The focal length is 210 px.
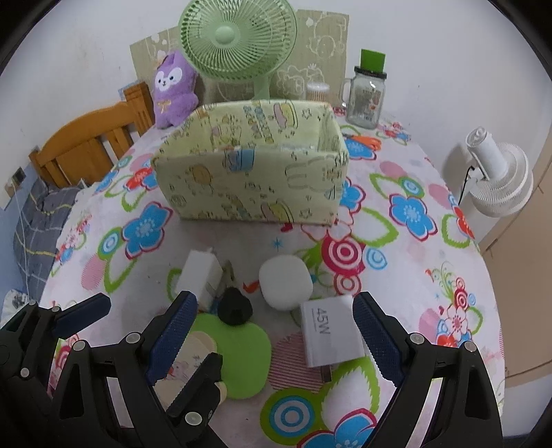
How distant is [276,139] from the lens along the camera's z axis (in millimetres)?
300

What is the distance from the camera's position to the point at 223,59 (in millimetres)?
255

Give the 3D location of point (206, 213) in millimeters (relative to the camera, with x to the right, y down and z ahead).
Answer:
(-80, -27, 241)

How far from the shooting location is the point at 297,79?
444 millimetres

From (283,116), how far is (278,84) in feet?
0.97

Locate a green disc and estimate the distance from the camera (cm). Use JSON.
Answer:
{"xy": [241, 355], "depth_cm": 15.8}

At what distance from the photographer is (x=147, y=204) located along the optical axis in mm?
282

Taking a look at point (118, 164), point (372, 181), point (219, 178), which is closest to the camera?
point (219, 178)

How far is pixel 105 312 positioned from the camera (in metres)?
0.12

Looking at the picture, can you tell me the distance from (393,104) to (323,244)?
53.3 cm

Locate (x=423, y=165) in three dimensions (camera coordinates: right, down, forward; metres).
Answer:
(0.289, -0.136, 0.322)

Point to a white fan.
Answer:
(497, 175)

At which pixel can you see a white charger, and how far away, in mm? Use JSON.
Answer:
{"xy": [200, 275], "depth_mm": 173}

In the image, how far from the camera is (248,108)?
0.27 meters

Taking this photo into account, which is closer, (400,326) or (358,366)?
(400,326)

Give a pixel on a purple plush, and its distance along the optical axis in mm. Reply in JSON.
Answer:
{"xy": [174, 88], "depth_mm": 379}

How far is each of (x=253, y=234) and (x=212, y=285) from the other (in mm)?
80

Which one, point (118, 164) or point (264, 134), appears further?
point (118, 164)

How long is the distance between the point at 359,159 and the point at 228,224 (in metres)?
0.24

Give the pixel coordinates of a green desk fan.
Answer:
[238, 37]

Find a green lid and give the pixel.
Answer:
(372, 60)

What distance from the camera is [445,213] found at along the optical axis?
249 millimetres

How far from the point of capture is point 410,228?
0.23m
